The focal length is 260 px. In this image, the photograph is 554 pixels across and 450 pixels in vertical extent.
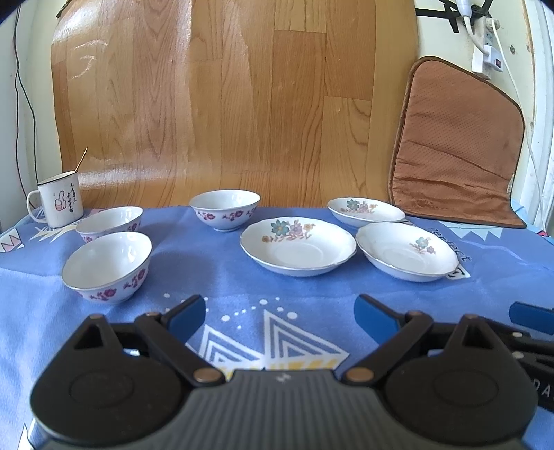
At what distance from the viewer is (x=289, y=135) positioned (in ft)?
1.40

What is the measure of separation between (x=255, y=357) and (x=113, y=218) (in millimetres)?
265

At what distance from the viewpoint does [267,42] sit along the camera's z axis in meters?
0.34

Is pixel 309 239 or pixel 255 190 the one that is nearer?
pixel 309 239

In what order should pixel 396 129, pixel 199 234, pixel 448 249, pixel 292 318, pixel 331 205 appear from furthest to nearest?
pixel 396 129 > pixel 331 205 > pixel 199 234 > pixel 448 249 > pixel 292 318

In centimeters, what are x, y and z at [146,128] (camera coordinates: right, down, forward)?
(-26.1, -20.4, 40.9)

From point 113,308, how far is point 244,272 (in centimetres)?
12.6

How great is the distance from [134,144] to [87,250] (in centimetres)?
31.8

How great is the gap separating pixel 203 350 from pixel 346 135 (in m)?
0.41

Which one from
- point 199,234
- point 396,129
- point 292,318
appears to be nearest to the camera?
point 292,318

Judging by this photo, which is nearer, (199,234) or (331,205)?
(199,234)

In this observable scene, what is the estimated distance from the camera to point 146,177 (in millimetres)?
440

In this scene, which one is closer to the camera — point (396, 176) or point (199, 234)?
point (199, 234)

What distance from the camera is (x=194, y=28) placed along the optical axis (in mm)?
322

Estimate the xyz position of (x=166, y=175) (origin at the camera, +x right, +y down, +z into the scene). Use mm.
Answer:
(-223, -115, 443)

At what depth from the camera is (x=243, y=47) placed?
348mm

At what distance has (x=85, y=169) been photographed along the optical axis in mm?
430

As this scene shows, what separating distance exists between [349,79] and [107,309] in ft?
1.54

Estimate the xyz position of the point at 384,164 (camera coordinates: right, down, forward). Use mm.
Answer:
(190, -136, 447)

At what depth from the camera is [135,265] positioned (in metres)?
0.20

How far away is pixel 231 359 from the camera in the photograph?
0.15 metres

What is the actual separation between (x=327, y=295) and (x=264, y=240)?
100mm

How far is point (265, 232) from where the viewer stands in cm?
28.6
